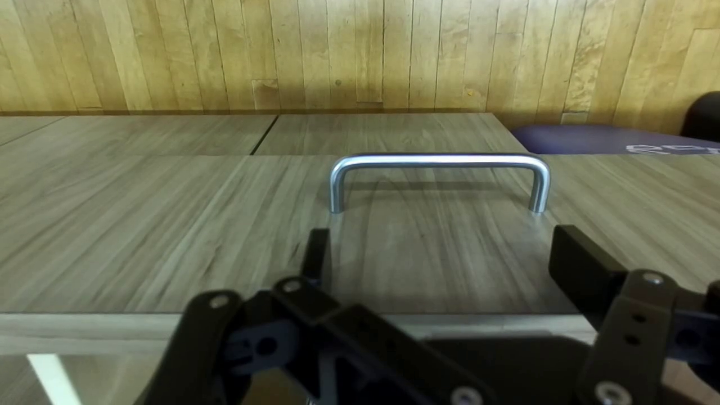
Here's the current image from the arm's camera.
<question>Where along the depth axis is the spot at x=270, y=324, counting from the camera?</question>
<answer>approx. 112 mm</answer>
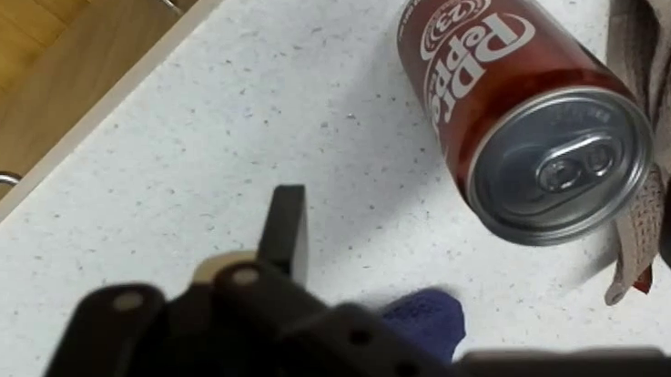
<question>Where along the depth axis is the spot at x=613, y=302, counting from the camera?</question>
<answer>approx. 379 mm</answer>
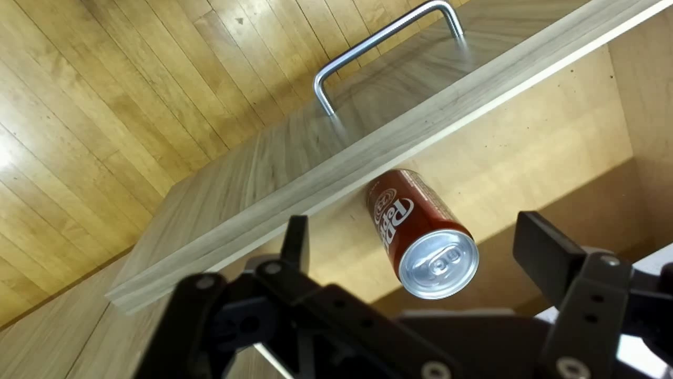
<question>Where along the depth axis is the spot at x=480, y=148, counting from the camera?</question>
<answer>approx. 331 mm</answer>
